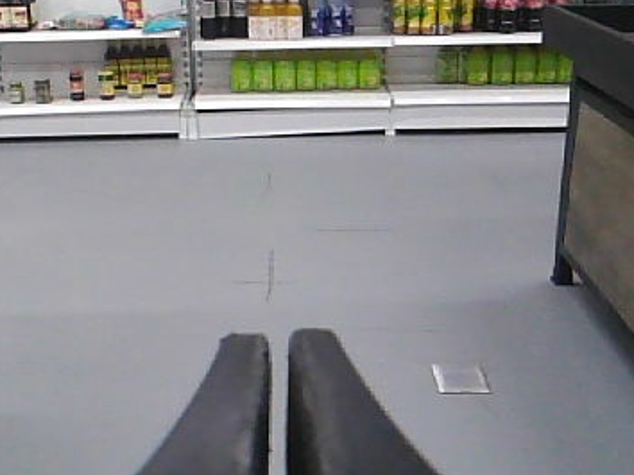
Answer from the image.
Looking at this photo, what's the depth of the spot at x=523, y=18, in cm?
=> Approximately 395.7 cm.
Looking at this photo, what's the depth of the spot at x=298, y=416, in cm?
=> Approximately 10.0 cm.
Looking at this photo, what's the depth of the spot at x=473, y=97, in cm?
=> Approximately 393.1 cm.
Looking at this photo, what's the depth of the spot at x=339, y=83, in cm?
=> Approximately 403.9 cm.
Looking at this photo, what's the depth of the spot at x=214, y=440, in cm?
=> Approximately 8.9 cm.
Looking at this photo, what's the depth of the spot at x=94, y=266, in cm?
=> Approximately 259.9 cm.
